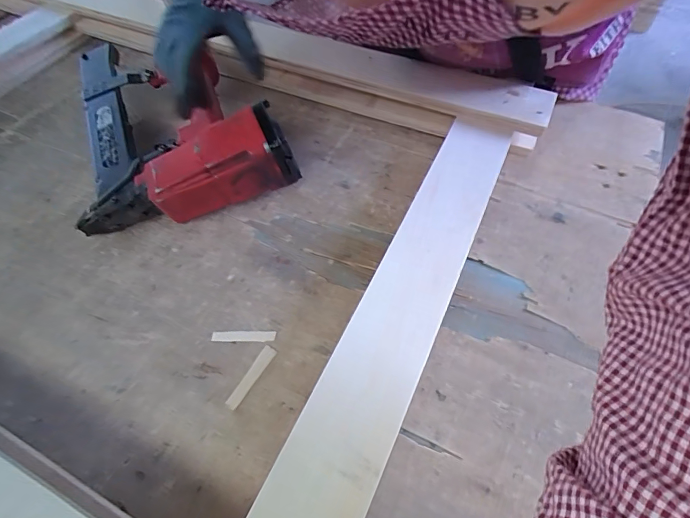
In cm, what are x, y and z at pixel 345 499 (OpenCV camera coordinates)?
(0.0, 15.9, 26.9)

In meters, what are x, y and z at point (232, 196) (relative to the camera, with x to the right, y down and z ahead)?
(-0.122, -0.067, 0.439)

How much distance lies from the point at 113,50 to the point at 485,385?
0.66m

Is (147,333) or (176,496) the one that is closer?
(176,496)

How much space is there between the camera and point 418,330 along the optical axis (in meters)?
0.34

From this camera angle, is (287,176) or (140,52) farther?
(140,52)

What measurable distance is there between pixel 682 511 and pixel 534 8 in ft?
0.78

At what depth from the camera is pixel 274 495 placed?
271 millimetres

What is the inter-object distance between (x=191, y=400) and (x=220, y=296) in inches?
4.09

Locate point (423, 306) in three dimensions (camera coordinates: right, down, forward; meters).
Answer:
(0.067, 0.041, 0.350)

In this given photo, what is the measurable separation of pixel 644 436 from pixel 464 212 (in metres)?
0.26

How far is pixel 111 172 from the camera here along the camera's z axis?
461mm

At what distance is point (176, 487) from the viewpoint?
1.041ft

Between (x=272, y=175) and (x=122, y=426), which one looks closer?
(x=122, y=426)

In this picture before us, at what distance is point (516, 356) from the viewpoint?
0.38 meters

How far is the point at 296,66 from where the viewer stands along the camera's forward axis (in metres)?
0.55

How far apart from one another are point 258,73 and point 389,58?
0.636ft

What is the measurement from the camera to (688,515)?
0.492 feet

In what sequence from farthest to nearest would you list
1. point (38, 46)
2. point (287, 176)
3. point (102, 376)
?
1. point (38, 46)
2. point (287, 176)
3. point (102, 376)

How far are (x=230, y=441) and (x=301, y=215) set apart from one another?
24.6 centimetres

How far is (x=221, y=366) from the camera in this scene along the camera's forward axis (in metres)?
0.37

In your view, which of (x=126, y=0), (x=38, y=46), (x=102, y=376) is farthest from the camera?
(x=38, y=46)

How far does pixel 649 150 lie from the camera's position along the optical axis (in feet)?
1.72
